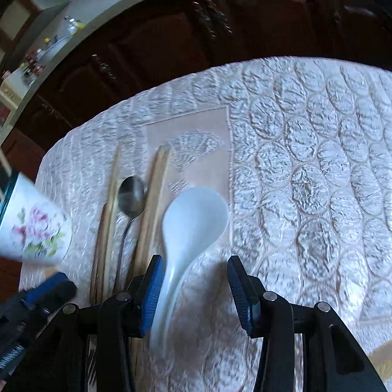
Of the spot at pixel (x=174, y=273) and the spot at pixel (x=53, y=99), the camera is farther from the spot at pixel (x=53, y=99).
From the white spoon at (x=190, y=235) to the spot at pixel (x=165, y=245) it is two centimetres.
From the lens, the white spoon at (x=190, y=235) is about fifteen centimetres away.
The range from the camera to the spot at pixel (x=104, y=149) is twenty-four centimetres.
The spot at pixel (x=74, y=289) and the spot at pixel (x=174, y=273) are ten centimetres apart.
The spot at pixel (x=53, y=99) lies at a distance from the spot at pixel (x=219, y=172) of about ninety-four centimetres.
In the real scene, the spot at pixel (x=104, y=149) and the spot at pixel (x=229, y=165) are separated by eighteen centimetres, point to point.
